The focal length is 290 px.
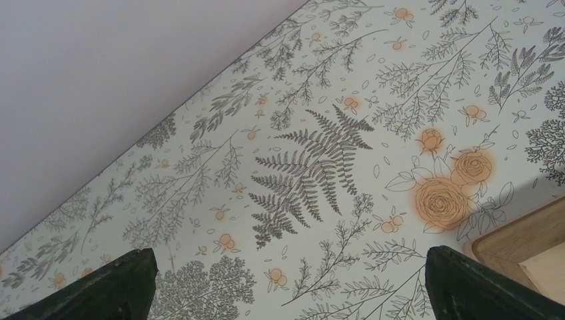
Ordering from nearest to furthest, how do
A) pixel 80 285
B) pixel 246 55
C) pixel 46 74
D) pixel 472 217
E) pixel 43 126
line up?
1. pixel 80 285
2. pixel 472 217
3. pixel 46 74
4. pixel 43 126
5. pixel 246 55

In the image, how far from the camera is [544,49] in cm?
25.4

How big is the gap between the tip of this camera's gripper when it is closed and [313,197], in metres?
0.174

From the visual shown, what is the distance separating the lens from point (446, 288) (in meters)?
0.083

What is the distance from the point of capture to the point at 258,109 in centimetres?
31.5

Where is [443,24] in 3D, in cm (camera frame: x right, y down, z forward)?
(16.1, -13.6, 28.8)

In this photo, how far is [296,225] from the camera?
0.864ft

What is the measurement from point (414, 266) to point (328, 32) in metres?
0.252

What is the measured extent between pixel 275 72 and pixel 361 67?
94mm

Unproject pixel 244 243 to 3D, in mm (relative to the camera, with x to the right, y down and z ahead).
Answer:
(-36, 79, 271)

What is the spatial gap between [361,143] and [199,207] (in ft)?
0.569

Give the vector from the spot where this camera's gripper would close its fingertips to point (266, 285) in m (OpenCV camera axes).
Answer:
(-0.017, 0.076, 0.159)

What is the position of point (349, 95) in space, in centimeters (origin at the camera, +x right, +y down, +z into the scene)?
(6.6, -6.5, 29.1)

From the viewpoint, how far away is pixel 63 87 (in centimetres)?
26.7

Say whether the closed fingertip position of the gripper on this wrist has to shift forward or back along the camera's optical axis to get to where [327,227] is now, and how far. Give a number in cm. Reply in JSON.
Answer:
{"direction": "forward", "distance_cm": 16.0}

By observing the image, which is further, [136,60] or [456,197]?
[136,60]

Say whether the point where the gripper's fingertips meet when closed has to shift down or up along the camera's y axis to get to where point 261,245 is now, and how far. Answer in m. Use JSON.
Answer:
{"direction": "down", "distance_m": 0.045}

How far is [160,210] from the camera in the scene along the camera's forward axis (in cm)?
30.7

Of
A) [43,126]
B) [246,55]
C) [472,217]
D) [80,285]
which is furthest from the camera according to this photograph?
[246,55]

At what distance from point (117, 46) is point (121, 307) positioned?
0.876 feet

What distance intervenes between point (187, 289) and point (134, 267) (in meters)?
0.216

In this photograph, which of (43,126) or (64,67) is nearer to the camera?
(64,67)

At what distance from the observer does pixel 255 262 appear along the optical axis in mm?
263

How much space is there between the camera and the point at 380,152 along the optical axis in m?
0.264

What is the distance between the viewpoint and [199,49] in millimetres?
321

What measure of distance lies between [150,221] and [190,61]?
0.596ft

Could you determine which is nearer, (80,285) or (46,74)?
(80,285)
